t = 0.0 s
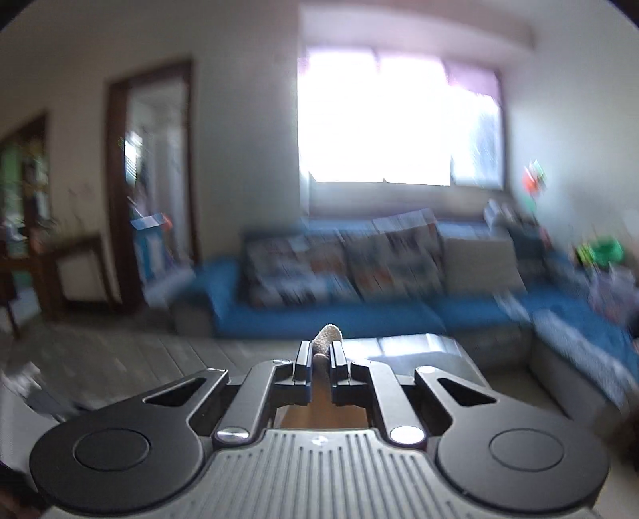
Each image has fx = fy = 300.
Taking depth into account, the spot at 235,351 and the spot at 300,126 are 1.72 m apart.
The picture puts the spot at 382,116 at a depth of 2.44 m.
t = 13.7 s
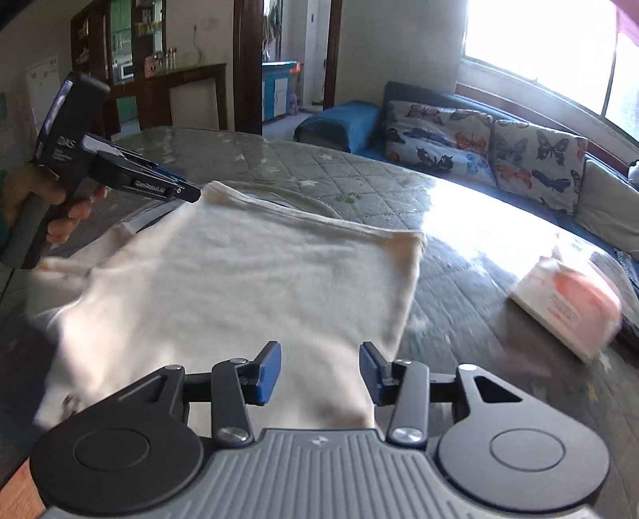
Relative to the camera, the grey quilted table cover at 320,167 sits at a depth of 0.45 m.
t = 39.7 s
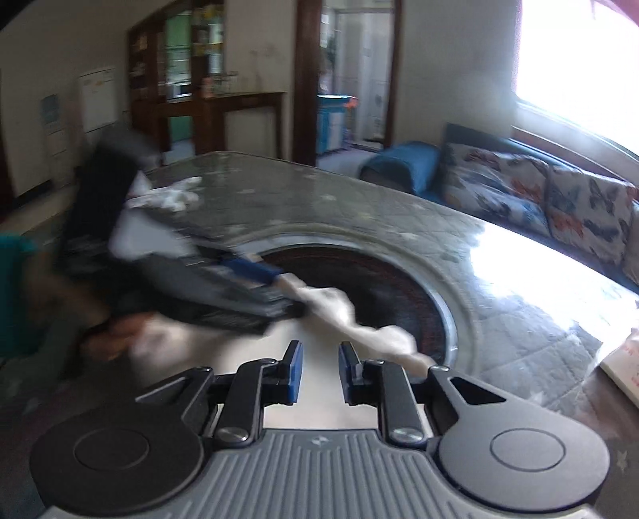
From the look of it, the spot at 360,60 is 3.26 m from the camera.
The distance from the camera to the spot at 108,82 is 2.44 m.
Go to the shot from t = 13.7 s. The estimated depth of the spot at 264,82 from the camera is 2.45 m.
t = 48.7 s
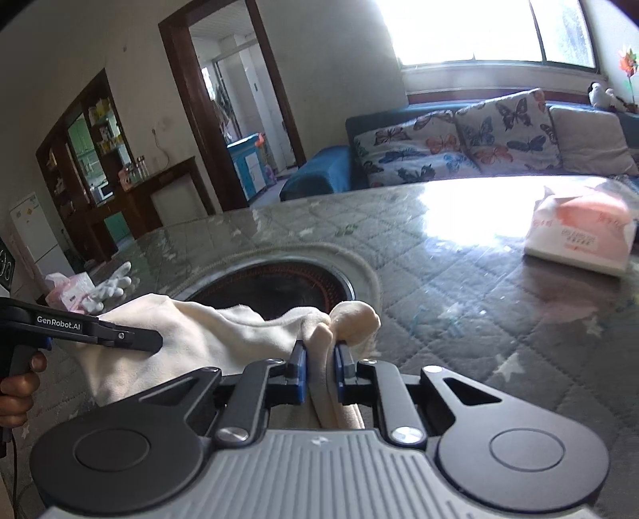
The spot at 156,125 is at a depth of 2.06 m.
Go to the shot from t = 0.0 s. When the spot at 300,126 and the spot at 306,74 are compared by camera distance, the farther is the spot at 306,74.
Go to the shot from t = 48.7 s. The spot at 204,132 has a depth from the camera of 2.10 m.
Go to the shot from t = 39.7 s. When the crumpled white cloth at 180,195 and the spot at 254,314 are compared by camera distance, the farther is the crumpled white cloth at 180,195.
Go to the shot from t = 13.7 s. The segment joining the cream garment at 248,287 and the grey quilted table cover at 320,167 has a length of 0.28 m.
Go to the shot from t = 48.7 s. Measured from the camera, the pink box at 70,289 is 0.43 m away.
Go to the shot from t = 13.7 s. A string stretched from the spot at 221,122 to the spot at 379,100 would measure 1.34 m.
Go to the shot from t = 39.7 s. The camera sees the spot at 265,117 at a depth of 2.19 m.
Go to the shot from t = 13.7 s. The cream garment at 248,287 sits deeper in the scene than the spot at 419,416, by 0.19 m.
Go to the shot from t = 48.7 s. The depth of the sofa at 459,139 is 1.42 m.
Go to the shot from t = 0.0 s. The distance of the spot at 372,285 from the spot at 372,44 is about 2.27 m.
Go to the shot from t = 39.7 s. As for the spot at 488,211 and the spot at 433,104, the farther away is the spot at 433,104.
